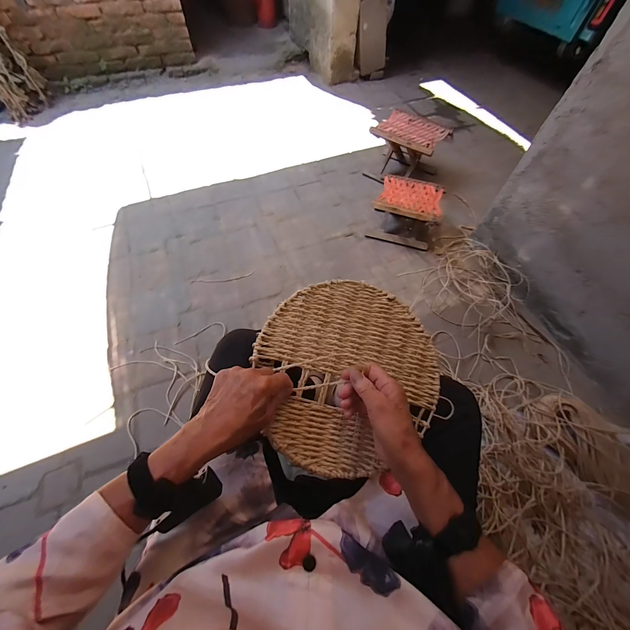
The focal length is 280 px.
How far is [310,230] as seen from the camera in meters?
1.307

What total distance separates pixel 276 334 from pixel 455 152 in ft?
6.589

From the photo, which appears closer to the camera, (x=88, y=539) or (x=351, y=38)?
(x=88, y=539)

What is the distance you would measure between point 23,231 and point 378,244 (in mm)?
1667

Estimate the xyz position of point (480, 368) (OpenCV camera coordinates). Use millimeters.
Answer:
(598, 194, 1000)

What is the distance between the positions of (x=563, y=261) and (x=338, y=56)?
209.9 centimetres

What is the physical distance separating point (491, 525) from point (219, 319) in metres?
1.020

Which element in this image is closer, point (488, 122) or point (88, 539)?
point (88, 539)

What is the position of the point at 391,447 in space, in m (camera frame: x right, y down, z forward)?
(0.086, 0.150, 0.313)

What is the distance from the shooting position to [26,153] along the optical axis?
5.312ft

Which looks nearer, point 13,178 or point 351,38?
point 13,178

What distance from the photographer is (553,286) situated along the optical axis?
1037mm

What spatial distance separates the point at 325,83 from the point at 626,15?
192.9 cm

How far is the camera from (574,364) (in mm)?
1038

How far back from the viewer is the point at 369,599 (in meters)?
0.248

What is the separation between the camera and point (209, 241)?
4.145ft

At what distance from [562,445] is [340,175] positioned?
1.467 m

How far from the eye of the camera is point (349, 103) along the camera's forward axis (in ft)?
6.730

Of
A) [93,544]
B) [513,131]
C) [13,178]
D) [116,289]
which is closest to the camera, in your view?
[93,544]

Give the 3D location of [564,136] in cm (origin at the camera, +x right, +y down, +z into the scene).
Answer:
(75.2, -53.8, 83.3)

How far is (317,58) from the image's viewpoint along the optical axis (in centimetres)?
215.2

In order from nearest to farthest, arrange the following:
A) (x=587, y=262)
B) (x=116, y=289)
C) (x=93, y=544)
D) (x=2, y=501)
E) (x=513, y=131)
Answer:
(x=93, y=544) < (x=2, y=501) < (x=587, y=262) < (x=116, y=289) < (x=513, y=131)

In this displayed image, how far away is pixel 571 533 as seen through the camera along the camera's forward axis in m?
0.760
